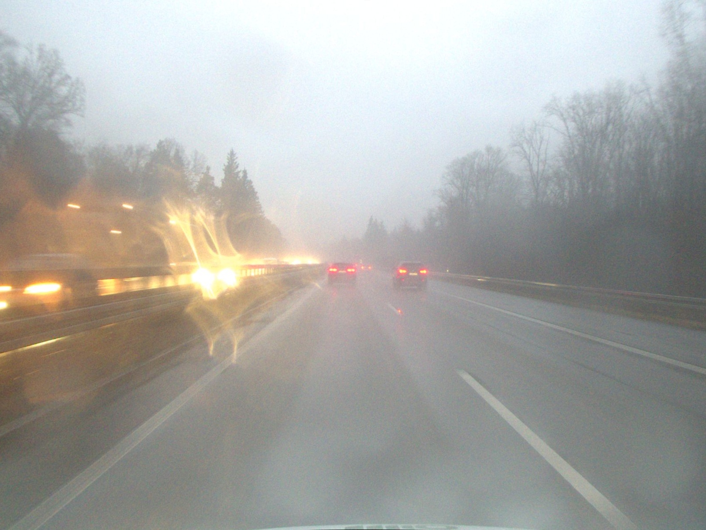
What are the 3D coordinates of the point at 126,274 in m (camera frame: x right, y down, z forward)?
(-3.81, 0.15, 12.03)

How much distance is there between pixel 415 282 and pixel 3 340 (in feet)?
116

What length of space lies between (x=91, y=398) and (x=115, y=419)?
88 centimetres

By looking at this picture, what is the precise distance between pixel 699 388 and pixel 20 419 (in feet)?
25.9

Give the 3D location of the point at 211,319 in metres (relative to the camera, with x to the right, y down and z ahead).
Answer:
(-3.20, 1.18, 16.17)

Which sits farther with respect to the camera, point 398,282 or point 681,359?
point 398,282

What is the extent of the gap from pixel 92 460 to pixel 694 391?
722cm

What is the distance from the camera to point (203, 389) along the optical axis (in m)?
8.68

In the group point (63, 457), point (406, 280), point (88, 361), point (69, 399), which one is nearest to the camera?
point (63, 457)

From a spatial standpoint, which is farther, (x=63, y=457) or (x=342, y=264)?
(x=342, y=264)

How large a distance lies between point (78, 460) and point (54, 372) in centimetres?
277

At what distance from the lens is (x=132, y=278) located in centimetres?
1185

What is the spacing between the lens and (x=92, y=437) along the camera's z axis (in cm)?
638

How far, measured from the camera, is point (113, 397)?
326 inches

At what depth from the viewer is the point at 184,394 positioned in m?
8.24

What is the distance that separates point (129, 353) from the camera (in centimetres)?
989

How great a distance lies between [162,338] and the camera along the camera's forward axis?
11.9 m

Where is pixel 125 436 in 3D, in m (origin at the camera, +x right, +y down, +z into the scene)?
(-1.99, 1.42, 6.26)

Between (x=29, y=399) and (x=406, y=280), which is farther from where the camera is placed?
(x=406, y=280)

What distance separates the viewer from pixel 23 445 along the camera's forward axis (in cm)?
606

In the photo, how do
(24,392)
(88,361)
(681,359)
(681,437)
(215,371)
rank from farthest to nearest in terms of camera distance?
(681,359)
(215,371)
(88,361)
(24,392)
(681,437)

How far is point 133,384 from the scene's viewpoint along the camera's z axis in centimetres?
910

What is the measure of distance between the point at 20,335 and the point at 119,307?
12.0 feet
